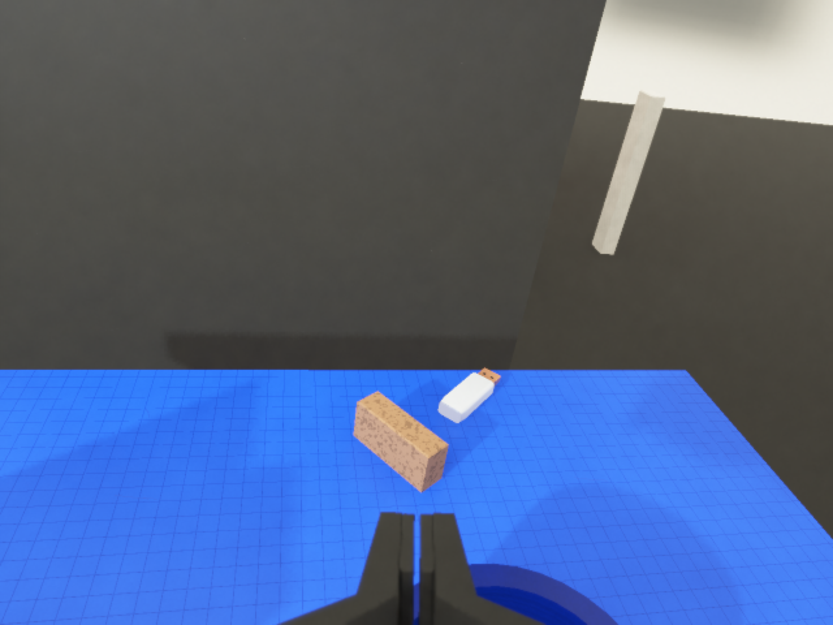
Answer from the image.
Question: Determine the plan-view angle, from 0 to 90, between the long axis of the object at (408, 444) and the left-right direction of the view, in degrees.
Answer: 44

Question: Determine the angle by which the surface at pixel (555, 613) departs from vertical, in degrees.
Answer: 0

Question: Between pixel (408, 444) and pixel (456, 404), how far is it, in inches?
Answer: 2.3

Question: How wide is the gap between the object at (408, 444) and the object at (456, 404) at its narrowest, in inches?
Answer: 1.4

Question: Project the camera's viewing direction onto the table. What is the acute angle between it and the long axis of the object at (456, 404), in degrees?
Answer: 31

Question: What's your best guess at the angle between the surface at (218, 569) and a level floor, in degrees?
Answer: 0

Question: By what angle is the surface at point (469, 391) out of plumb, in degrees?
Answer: 89

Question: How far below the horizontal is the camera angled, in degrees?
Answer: 31

